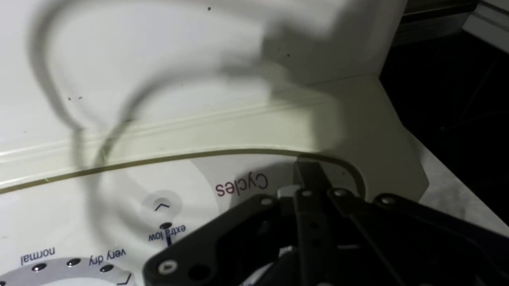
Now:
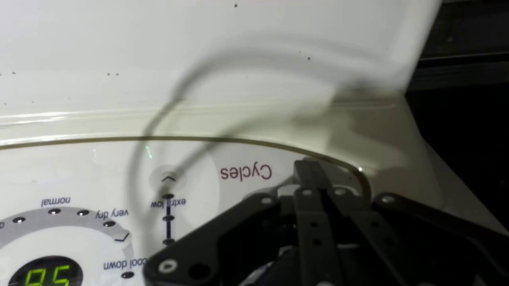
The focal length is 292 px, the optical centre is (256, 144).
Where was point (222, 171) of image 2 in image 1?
[218, 187]
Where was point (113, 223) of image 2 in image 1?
[111, 266]
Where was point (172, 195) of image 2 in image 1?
[170, 223]
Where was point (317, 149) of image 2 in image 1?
[310, 149]
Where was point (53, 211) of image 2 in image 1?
[37, 267]
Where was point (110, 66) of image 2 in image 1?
[69, 90]
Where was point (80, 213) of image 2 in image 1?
[70, 263]
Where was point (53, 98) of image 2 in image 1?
[3, 134]
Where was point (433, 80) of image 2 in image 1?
hidden
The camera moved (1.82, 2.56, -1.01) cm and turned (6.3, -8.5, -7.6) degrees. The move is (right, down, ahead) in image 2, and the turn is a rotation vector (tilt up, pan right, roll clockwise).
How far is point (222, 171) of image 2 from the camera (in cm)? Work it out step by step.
Match in image 1: (218, 187)
Lens distortion: small
Without the rotation = (218, 187) rotated by (-6.3, 8.5, 7.6) degrees = (254, 217)
Parallax in y = 217 − 171 = 46 px
Pixels from centre = 217 − 144 = 73 px
Depth = (focal length × move down − pixels from centre × move ahead) ÷ parallax = (292 × 2.56 − 73 × (-1.01)) ÷ 46 = (747.52 − (-73.73)) ÷ 46 = 821.25 ÷ 46 = 17.9 cm
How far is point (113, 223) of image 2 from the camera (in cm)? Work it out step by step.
Match in image 1: (111, 266)
Lens distortion: small
Without the rotation = (111, 266) rotated by (-6.3, 8.5, 7.6) degrees = (140, 279)
Parallax in y = 279 − 223 = 56 px
Pixels from centre = 279 − 144 = 135 px
Depth = (focal length × move down − pixels from centre × move ahead) ÷ parallax = (292 × 2.56 − 135 × (-1.01)) ÷ 56 = (747.52 − (-136.35)) ÷ 56 = 883.87 ÷ 56 = 15.8 cm
